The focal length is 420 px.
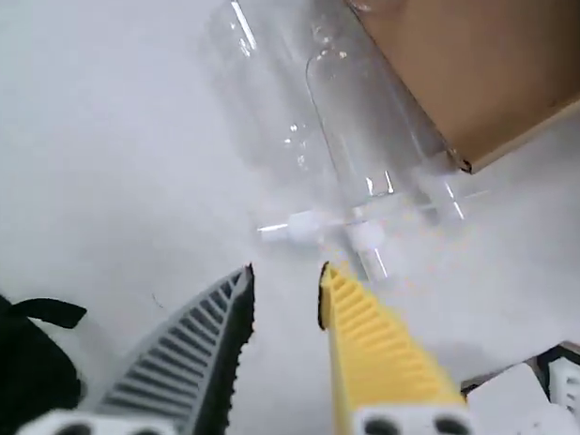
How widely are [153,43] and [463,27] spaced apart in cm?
20.7

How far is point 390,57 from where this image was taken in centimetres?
26.0

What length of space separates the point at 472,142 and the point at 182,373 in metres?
0.223

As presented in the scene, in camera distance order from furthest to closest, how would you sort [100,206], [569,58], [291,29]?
[100,206]
[291,29]
[569,58]

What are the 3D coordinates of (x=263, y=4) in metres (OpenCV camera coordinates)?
(-0.018, -0.141, 0.281)

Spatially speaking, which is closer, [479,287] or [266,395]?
[479,287]

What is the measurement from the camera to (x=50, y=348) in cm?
34.6

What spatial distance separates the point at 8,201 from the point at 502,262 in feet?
1.242

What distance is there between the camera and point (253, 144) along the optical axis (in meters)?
0.291

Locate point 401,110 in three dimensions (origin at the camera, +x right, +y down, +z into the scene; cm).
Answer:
(6.8, -6.6, 26.2)

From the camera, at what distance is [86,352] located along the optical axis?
34.7cm

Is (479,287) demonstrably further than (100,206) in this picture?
No

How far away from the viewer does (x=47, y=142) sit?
1.112 ft

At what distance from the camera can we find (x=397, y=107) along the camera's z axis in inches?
10.34

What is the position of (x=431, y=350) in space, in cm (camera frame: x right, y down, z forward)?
(9.0, 8.5, 27.2)

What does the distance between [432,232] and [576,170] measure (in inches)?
3.34

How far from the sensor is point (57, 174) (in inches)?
13.34

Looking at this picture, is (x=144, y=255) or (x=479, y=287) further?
(x=144, y=255)

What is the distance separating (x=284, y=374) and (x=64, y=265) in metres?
0.199

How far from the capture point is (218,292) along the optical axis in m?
0.116

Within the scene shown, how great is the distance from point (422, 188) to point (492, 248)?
5.4 centimetres

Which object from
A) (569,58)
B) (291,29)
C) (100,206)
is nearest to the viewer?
(569,58)

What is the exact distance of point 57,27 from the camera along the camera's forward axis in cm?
32.7
